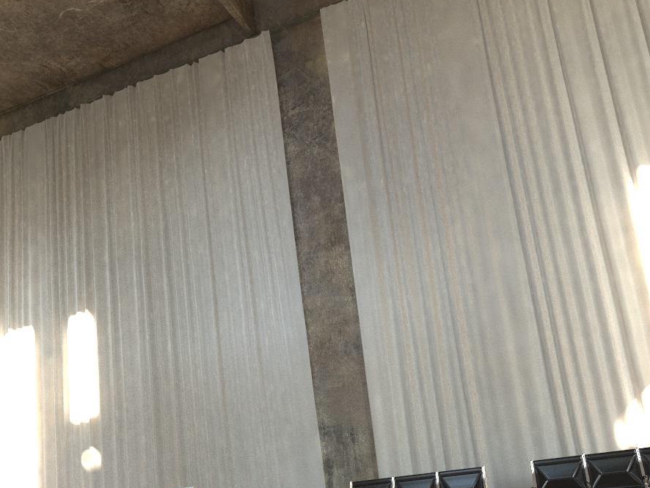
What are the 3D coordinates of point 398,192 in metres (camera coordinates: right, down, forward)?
(1.14, -0.78, 10.13)

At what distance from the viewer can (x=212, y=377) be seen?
10.6 metres

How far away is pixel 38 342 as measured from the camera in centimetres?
1223

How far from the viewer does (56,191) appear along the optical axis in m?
13.1

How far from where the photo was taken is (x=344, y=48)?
442 inches

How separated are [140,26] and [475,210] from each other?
23.7 ft

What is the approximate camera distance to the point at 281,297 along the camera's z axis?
34.2ft

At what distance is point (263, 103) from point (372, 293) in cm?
405

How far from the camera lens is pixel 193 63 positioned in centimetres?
1247

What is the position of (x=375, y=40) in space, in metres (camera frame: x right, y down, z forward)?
(0.83, -3.29, 11.03)

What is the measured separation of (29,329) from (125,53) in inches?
223

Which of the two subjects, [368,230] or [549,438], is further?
[368,230]

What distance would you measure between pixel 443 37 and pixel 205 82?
4.40 metres

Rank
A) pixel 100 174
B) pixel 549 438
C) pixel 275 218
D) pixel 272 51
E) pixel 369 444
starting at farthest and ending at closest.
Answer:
1. pixel 100 174
2. pixel 272 51
3. pixel 275 218
4. pixel 369 444
5. pixel 549 438

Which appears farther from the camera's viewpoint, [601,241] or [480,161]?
[480,161]

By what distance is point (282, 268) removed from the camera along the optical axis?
1056 centimetres

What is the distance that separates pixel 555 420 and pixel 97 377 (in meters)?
7.89

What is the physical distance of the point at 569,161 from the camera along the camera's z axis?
362 inches

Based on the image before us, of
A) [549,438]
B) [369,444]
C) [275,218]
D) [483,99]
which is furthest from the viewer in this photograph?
[275,218]

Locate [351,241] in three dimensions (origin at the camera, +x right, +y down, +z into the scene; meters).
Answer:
(0.41, -0.03, 10.21)

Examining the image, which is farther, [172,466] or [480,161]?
[172,466]

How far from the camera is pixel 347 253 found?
10368 millimetres

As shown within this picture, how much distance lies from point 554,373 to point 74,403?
831 cm
